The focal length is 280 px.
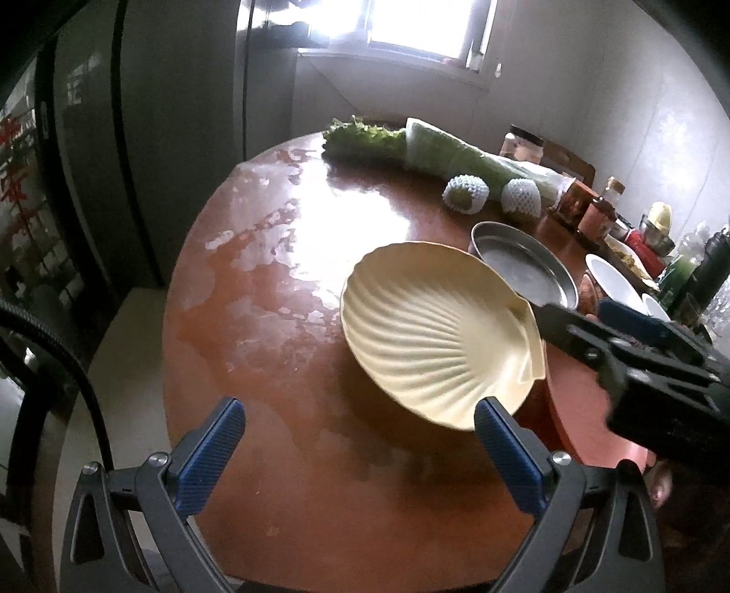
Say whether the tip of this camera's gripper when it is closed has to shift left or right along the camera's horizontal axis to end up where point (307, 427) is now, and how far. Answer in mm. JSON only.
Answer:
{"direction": "left", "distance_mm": 29}

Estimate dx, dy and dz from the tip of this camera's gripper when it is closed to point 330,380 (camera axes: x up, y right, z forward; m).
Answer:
(-0.001, -0.018, 0.029)

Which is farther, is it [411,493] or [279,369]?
[279,369]

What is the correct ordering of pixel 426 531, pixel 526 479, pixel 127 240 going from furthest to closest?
pixel 127 240, pixel 426 531, pixel 526 479

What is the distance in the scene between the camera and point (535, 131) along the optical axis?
3.326 ft

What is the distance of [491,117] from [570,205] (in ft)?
3.370

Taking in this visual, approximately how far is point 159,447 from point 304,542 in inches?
36.51

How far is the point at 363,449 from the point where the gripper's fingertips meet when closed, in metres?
0.034

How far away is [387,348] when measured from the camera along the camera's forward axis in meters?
0.170

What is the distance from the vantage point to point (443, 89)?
94.7 cm

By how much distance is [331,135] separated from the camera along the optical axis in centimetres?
36.8

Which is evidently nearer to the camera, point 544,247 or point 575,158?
point 544,247

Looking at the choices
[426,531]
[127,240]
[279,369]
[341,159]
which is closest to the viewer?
[426,531]

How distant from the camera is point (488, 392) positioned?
0.156 metres

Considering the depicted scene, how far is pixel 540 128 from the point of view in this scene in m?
0.993

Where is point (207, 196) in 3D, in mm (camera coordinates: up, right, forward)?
(400, -506, 753)

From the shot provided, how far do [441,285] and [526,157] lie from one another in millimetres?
517

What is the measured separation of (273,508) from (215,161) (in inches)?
34.80

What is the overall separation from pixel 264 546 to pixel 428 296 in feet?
0.629

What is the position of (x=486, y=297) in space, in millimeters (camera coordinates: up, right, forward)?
(17, 98, 207)

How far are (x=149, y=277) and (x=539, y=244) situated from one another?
1.426 m

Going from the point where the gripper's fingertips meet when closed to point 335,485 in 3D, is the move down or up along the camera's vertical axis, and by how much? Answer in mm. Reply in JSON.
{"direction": "down", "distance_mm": 48}

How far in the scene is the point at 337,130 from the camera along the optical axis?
0.359 m

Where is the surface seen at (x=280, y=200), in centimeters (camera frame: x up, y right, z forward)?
(13.3, -9.1, 28.6)

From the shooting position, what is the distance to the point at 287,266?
0.217m

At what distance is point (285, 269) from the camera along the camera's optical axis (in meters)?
0.214

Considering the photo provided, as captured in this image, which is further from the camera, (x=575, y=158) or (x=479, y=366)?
(x=575, y=158)
